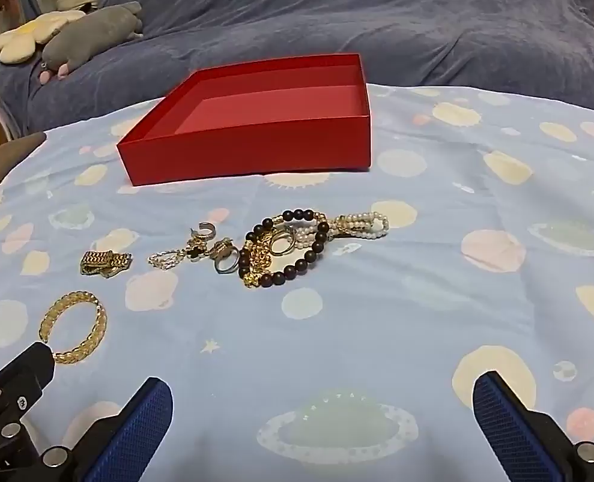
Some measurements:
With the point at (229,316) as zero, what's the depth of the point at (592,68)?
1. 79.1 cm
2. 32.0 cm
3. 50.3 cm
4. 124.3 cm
3.
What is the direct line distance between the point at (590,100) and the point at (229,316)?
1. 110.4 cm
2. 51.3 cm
1.
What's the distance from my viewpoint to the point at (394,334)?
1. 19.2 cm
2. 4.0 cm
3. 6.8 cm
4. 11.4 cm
1.
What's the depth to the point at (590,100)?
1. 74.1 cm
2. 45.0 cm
1.
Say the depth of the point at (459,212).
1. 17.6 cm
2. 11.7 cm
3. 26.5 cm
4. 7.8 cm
3.
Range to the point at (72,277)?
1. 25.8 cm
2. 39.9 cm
1.
